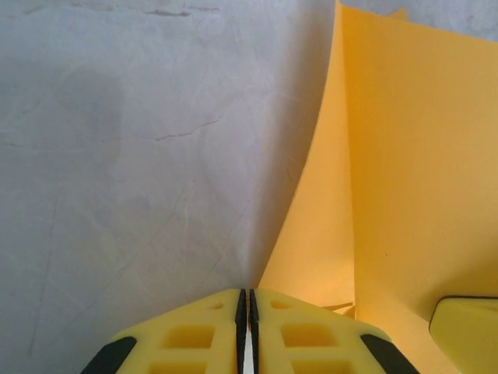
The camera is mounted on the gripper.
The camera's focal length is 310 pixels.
<question>Is the target, the paper at 419,83, left or right of where the fingers are?</question>
<answer>Right</answer>
<question>Approach-axis distance from fingertips to the paper at 419,83, please.</question>
<answer>4 cm</answer>
<question>vertical gripper-frame offset to the paper at 419,83?</question>
<answer>6 cm up</answer>
